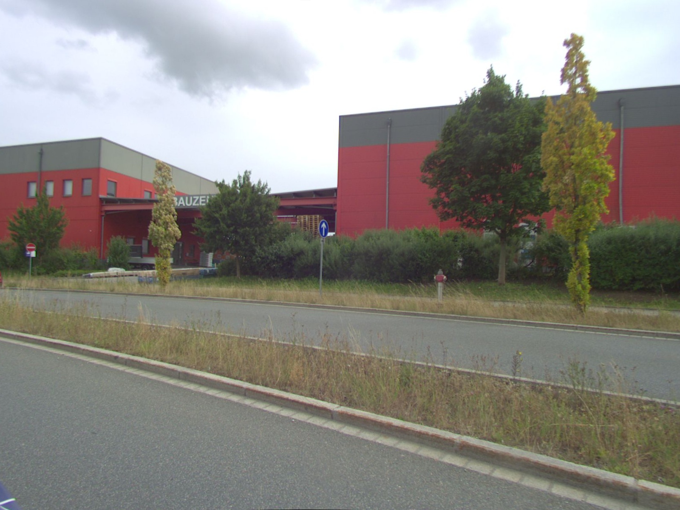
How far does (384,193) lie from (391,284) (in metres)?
10.7

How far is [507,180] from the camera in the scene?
53.0 feet

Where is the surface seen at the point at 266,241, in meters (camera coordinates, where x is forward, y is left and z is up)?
(25.72, 4.53, 0.84)

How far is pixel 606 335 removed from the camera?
831cm

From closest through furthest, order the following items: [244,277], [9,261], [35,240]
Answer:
[244,277], [35,240], [9,261]

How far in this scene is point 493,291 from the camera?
17.8m

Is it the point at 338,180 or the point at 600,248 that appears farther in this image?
the point at 338,180

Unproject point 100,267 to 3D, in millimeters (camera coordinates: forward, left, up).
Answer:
(33569, 19723, -990)

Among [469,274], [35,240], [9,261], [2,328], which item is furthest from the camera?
[9,261]

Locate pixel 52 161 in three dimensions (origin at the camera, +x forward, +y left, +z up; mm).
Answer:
(37670, 26794, 8504)

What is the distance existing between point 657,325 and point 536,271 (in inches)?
473

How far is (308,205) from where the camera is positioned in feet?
104

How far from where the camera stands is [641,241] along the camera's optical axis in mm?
15659

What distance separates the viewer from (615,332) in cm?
865

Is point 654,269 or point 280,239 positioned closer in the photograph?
point 654,269

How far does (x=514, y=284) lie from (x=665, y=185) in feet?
47.9

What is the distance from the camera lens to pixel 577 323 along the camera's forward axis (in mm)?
9203

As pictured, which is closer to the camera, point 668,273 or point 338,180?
point 668,273

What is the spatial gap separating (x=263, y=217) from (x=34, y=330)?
685 inches

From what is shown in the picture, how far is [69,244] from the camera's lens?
1443 inches

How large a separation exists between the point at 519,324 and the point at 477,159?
9.20m

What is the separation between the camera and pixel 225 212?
74.8 feet

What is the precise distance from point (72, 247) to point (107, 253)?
3.58 metres
